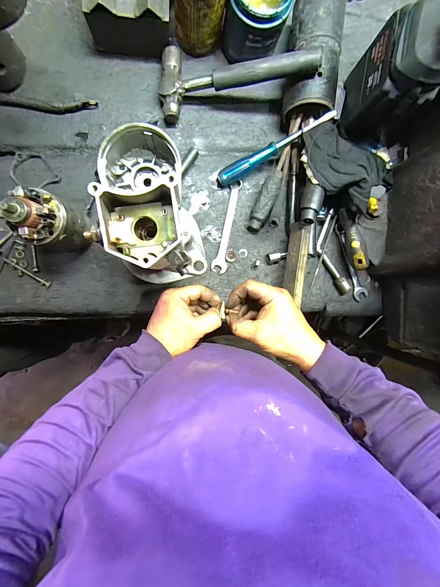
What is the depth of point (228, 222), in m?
0.471
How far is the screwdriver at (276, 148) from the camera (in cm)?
43.9
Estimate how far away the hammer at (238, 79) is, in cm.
40.4
